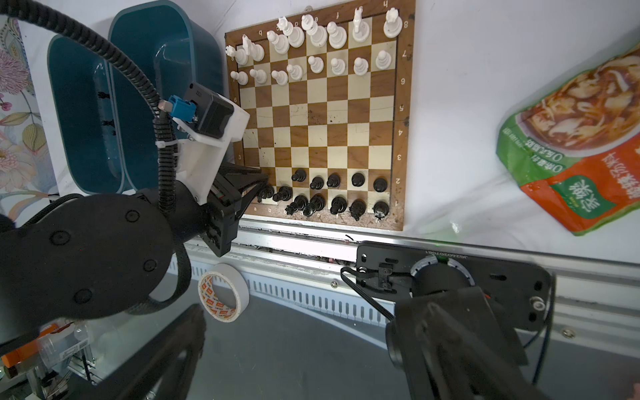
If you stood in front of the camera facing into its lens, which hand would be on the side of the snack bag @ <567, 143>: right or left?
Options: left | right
left
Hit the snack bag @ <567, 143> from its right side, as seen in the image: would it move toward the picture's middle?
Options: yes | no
yes
